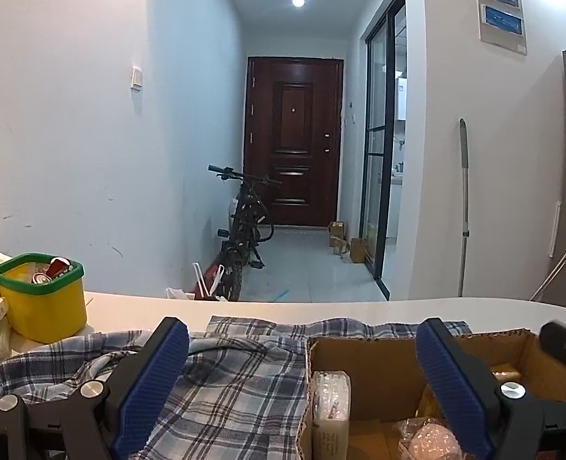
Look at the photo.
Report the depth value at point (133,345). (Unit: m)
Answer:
~0.318 m
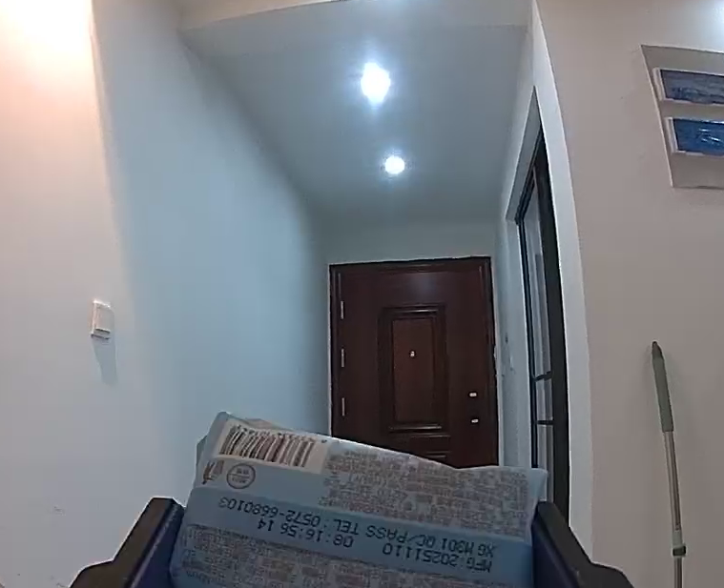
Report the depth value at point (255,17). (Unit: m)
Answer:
~1.915 m
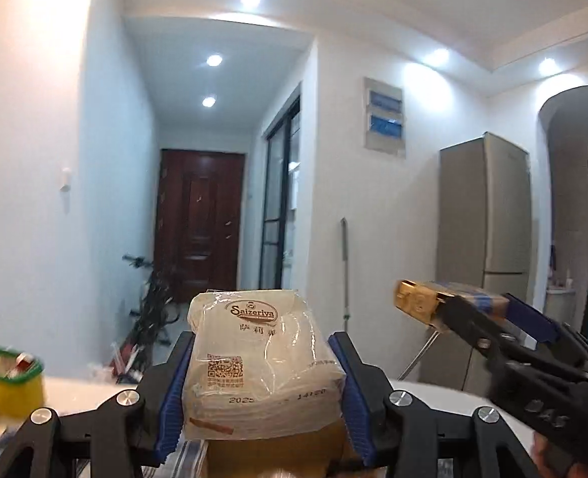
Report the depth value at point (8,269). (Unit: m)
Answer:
~0.674 m
